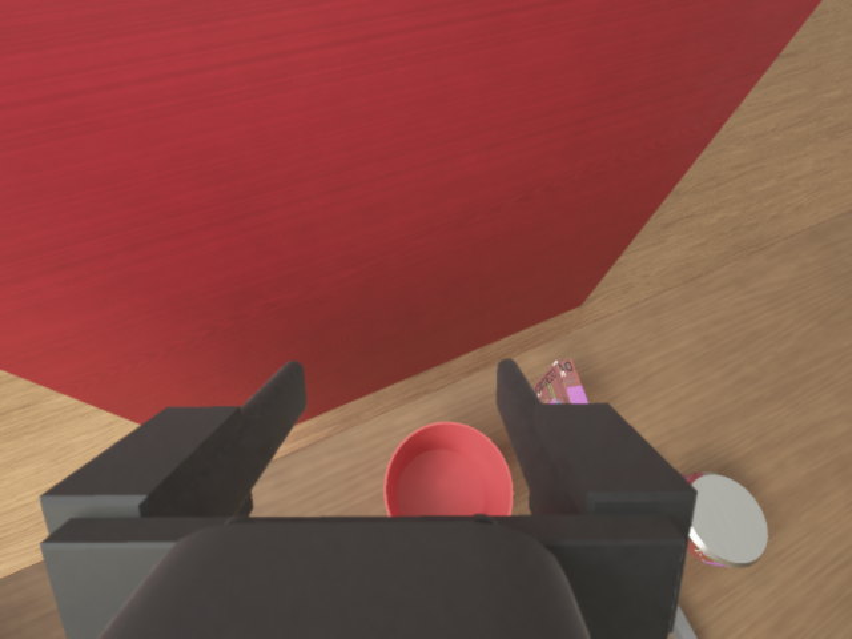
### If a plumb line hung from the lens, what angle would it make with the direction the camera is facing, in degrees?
about 28°

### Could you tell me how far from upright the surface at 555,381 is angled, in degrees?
about 1°

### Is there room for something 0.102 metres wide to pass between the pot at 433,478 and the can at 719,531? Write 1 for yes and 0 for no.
1

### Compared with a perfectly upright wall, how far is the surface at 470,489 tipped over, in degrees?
about 90°

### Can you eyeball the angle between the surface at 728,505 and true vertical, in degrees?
about 90°

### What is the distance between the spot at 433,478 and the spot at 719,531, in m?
about 0.278 metres

